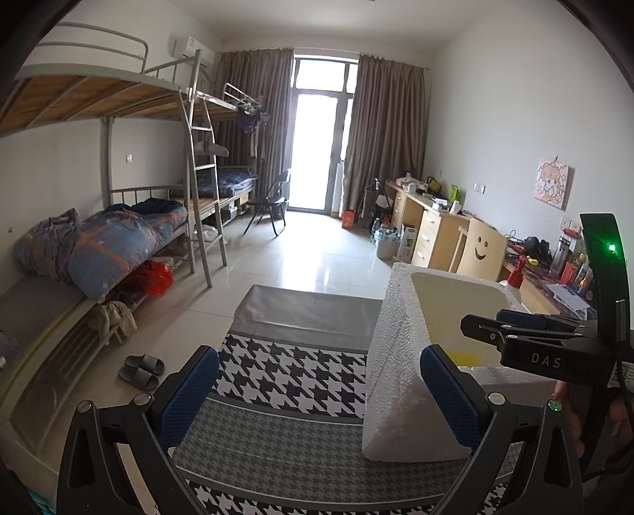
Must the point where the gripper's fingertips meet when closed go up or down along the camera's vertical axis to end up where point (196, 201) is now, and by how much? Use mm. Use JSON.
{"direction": "up", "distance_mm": 538}

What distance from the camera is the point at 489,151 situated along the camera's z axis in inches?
64.33

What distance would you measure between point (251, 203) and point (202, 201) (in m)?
0.753

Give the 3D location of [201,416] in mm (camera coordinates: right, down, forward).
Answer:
(-141, 169, 234)

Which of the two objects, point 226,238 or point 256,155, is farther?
point 256,155

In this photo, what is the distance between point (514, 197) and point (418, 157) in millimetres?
2179

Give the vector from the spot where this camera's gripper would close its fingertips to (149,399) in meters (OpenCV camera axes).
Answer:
(-0.058, 0.008, -0.069)

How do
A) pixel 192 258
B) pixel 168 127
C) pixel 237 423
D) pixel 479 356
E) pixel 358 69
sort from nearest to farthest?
pixel 237 423
pixel 479 356
pixel 192 258
pixel 168 127
pixel 358 69

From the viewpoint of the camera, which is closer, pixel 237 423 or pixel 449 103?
pixel 237 423

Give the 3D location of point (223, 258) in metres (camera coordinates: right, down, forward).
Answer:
(-0.850, -0.161, 2.058)

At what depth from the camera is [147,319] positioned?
131.9cm

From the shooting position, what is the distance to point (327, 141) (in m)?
3.340

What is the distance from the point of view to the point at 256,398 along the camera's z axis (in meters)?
0.274

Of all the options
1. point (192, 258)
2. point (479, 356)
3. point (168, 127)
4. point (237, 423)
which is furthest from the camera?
point (168, 127)

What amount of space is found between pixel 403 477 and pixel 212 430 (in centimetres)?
22.3

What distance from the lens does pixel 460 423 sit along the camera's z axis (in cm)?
6.6

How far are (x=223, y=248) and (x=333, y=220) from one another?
2044 millimetres

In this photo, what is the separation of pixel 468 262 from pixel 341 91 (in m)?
3.283

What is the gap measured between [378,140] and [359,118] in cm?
43.0

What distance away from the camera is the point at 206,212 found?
1.990 m

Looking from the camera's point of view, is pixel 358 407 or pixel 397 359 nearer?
pixel 397 359

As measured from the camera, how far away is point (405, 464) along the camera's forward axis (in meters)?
0.205

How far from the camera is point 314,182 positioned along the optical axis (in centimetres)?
365.6

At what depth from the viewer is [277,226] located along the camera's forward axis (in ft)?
10.320

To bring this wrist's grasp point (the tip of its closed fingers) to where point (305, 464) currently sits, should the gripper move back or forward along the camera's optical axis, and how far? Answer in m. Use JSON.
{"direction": "forward", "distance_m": 0.074}

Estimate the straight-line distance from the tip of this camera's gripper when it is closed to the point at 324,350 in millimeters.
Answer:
249

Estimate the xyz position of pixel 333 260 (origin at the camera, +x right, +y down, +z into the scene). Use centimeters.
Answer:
(15.2, -15.4, 245.0)
